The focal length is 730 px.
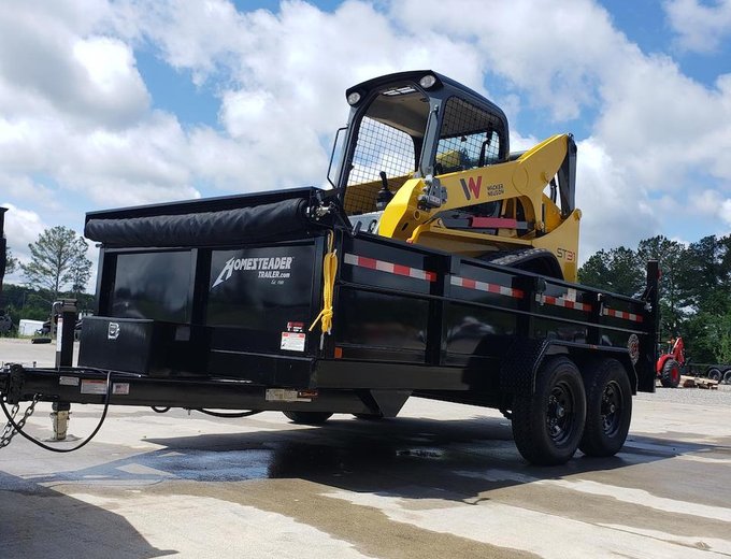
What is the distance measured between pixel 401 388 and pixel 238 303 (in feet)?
4.84

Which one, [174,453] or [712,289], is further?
[712,289]

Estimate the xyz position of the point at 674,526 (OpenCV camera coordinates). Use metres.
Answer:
(2.10, 1.67, 4.96)

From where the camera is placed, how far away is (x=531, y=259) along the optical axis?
793cm

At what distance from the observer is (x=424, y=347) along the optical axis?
242 inches

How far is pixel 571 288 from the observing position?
804cm

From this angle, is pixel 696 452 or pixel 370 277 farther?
pixel 696 452

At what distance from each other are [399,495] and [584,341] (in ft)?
11.8

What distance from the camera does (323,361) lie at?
17.1 feet

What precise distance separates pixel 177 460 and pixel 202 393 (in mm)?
1556

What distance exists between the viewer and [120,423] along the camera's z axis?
8.52 m

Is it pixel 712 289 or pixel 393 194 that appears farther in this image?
pixel 712 289

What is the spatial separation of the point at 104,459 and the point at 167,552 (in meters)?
2.68

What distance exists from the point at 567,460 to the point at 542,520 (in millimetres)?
2458

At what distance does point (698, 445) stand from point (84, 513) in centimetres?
810

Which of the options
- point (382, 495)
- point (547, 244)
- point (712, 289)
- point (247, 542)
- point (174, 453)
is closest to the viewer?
point (247, 542)

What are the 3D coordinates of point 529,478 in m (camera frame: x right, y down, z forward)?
(1.45, 1.76, 6.47)

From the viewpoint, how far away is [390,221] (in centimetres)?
657

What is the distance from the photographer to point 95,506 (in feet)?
15.2

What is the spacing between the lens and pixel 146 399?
16.0 feet

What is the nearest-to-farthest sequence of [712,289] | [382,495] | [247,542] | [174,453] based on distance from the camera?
[247,542] → [382,495] → [174,453] → [712,289]

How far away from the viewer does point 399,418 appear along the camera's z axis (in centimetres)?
1107

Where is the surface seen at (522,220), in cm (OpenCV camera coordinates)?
(180, -67, 838)
